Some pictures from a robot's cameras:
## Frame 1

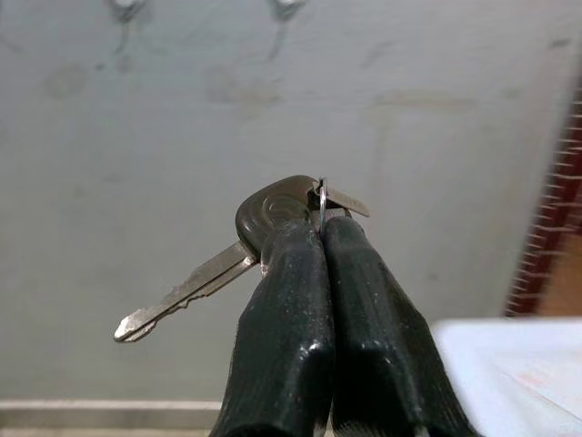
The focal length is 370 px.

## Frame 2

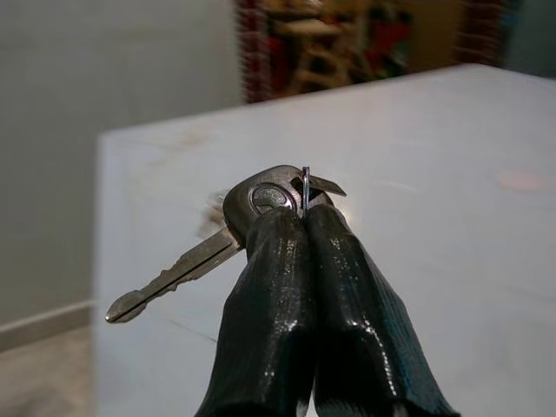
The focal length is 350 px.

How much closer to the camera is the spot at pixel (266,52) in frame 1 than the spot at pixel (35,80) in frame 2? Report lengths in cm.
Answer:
24.8 centimeters.
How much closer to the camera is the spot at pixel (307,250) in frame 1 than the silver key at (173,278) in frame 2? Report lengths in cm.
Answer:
3.8 centimeters.
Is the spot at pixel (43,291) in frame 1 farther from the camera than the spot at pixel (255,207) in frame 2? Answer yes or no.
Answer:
Yes.
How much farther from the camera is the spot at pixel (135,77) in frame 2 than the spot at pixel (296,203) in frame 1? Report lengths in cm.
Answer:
78.1 centimeters.
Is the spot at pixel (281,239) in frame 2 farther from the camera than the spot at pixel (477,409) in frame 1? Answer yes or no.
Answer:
No.
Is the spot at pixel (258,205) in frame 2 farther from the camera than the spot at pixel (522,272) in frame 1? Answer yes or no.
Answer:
No.
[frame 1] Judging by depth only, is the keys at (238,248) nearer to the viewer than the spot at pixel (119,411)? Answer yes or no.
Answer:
Yes.
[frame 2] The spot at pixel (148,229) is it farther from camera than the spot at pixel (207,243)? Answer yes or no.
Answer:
Yes.
